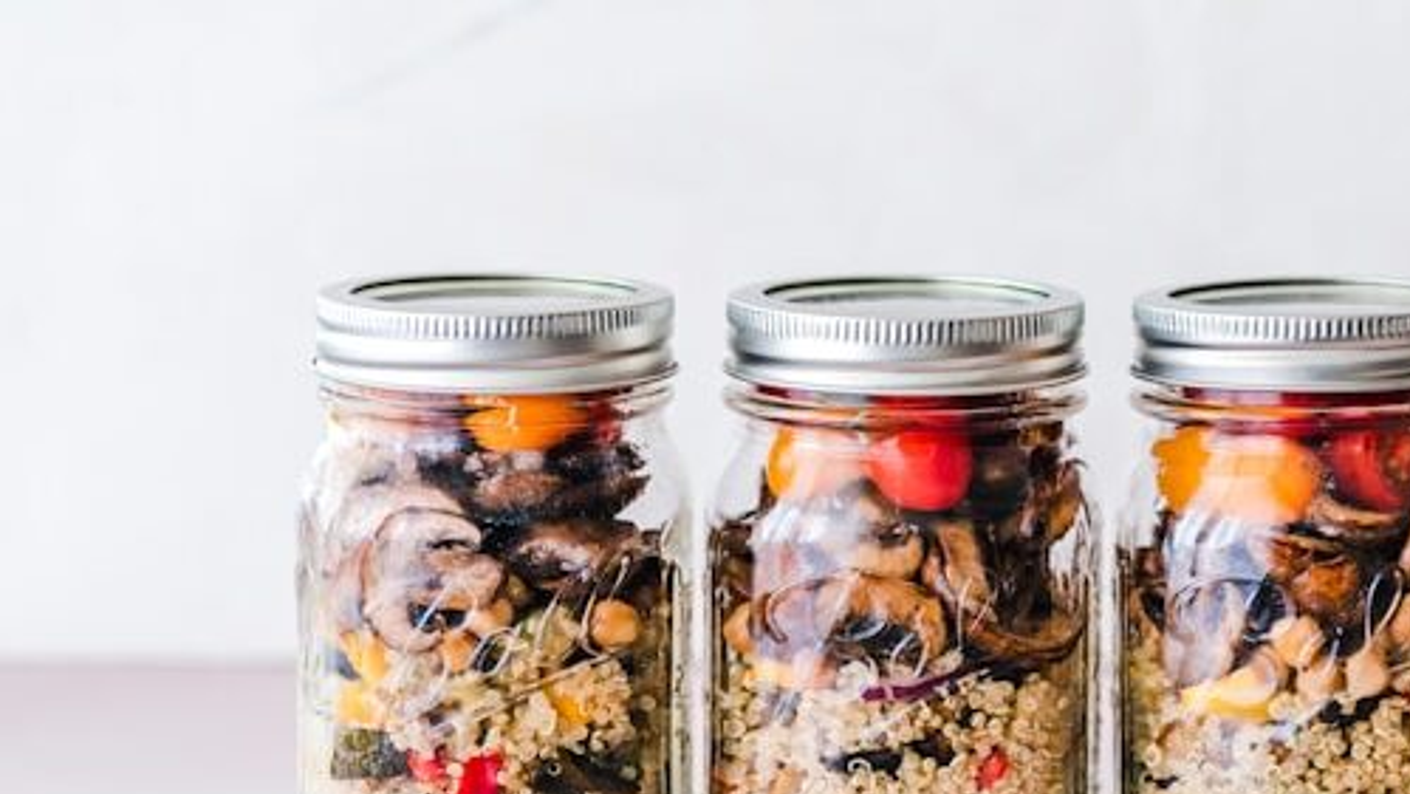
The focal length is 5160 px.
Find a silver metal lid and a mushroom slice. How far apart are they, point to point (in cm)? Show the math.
Silver metal lid: pixel (493, 334), depth ≈ 100.3 cm
Mushroom slice: pixel (981, 600), depth ≈ 100.6 cm
Difference across the image ≈ 10.8 cm
Depth difference = 100.6 - 100.3 = 0.3 cm
Distance = sqrt(difference across the image^2 + depth difference^2) = sqrt(10.8^2 + 0.3^2) = 10.8 cm
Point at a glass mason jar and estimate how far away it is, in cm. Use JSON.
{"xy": [1312, 631], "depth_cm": 100.1}
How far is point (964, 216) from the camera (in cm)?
131.3
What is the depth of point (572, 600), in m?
1.012
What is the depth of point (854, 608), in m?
1.008
